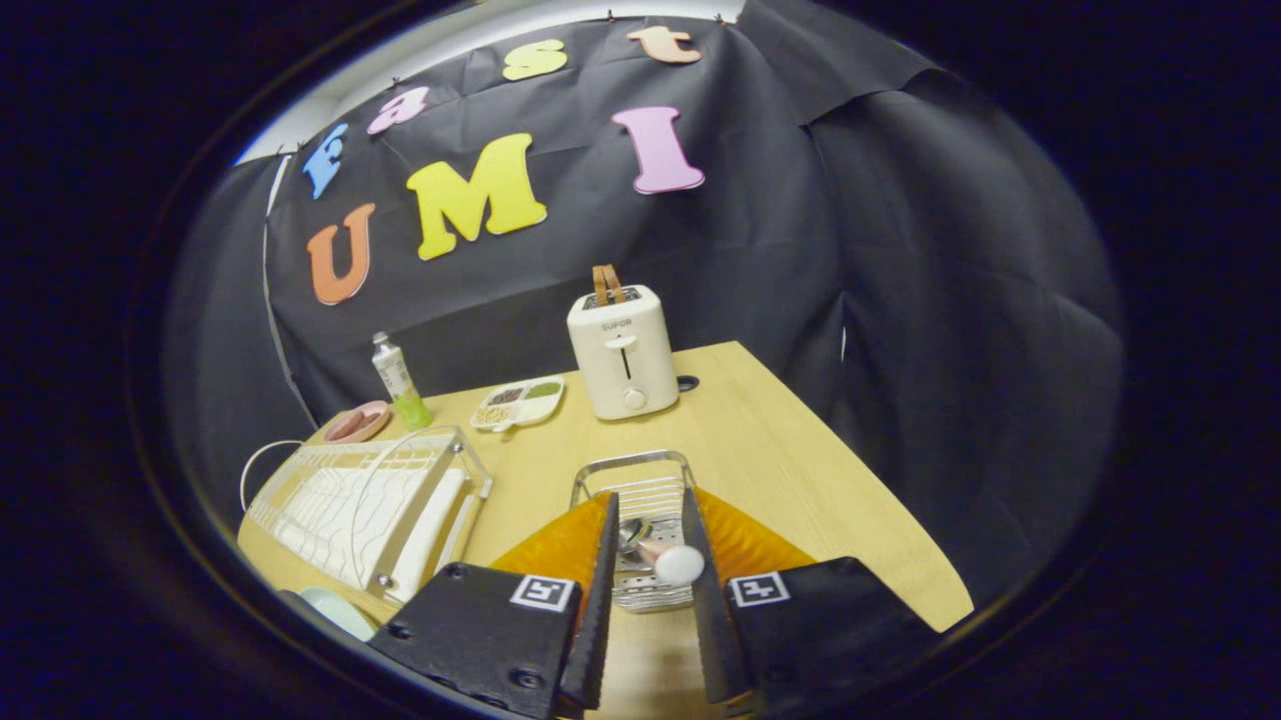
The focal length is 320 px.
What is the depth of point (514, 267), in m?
0.645
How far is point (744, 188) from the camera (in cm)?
61.5
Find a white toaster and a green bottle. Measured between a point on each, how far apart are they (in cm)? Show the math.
White toaster: at (620, 328), depth ≈ 36.3 cm
Green bottle: at (388, 358), depth ≈ 42.3 cm
Offset across the image ≈ 42.3 cm
Depth offset = 42.3 − 36.3 = 6.0 cm
Straight-line distance = √(offset across the image² + depth offset²) = √(42.3² + 6.0²) = 42.7 cm
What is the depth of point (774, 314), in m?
0.722
